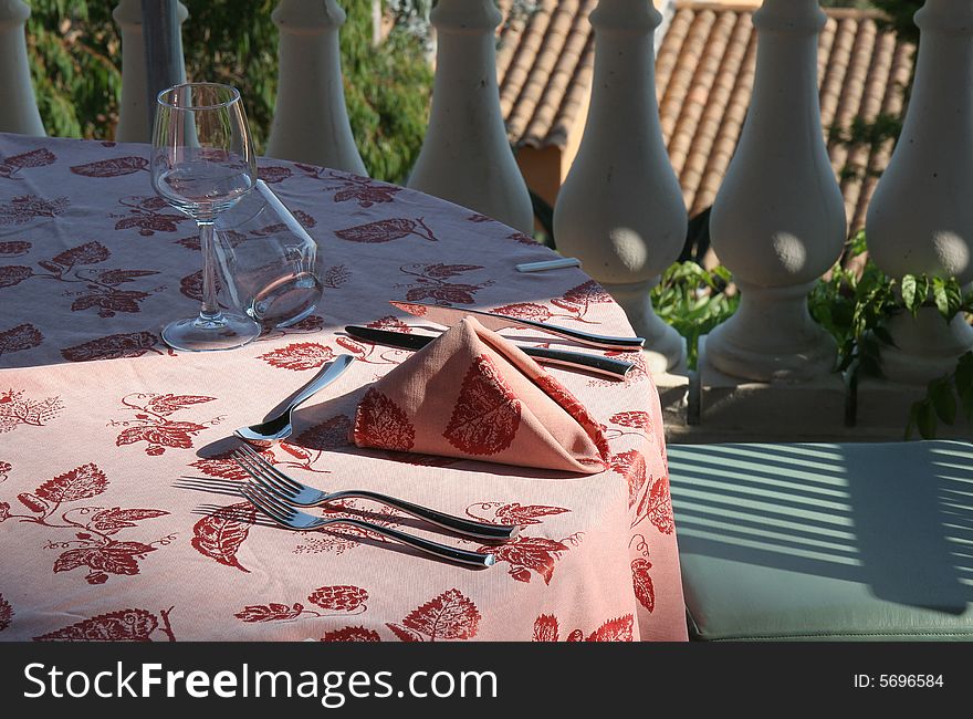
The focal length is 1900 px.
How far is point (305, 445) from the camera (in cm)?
130.9
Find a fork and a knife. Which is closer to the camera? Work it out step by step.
Fork: pixel (324, 498), depth ≈ 123.0 cm
Knife: pixel (535, 353), depth ≈ 141.1 cm
Depths: 123.0 < 141.1
Closer: fork
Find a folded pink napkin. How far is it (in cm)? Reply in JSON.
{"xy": [480, 406], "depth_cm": 128.3}
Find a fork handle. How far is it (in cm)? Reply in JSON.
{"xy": [433, 517], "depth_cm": 120.8}
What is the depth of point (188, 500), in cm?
124.1
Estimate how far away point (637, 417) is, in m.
1.347
